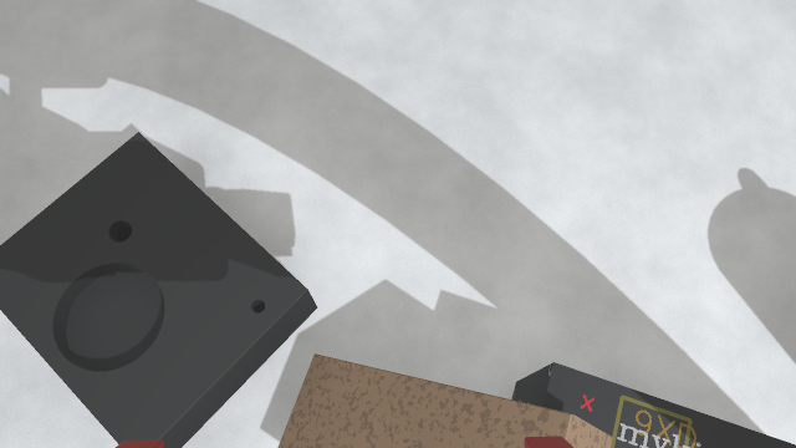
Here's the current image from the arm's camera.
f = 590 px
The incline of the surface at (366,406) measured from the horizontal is 44°.
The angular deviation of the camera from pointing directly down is 21°.
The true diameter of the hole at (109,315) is 5cm.
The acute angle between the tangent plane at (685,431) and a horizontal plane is 0°.
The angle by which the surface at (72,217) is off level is 0°.
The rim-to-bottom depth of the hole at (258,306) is 1cm.
